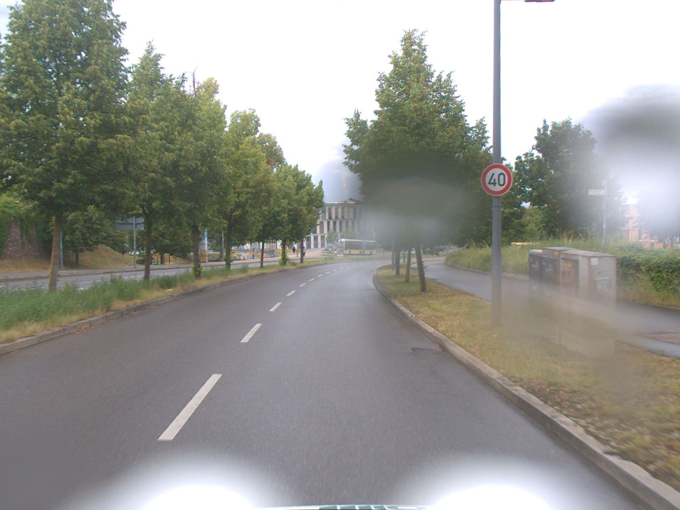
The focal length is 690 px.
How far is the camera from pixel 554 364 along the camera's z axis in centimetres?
896

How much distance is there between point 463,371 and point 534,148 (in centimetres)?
3299

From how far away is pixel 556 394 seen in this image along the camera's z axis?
6.91m

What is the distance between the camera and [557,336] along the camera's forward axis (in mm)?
10885

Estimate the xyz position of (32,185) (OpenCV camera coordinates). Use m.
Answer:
(-6.29, -1.35, 14.01)

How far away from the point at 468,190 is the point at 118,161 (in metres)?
11.1

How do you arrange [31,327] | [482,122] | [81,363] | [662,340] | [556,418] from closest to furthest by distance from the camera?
1. [556,418]
2. [81,363]
3. [662,340]
4. [31,327]
5. [482,122]

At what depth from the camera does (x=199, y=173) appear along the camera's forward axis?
22936 mm

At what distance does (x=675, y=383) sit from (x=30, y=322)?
10.5 meters

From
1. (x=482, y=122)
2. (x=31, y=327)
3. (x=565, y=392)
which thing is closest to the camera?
(x=565, y=392)

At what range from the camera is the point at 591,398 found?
21.9 feet

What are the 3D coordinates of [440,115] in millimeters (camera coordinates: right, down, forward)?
(3300, -4332, 22386)

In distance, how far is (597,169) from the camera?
3652cm

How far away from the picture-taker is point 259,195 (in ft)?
120

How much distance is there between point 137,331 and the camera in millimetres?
13095

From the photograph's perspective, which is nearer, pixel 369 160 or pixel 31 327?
pixel 31 327

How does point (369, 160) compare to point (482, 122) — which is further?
point (482, 122)

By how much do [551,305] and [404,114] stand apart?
12.6 m

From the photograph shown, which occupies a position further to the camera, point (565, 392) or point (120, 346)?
point (120, 346)

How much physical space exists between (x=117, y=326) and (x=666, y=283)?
1280cm

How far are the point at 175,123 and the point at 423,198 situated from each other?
8382 mm

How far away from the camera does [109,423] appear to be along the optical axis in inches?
244

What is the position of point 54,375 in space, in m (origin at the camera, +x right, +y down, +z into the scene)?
(-3.49, 1.40, 8.38)
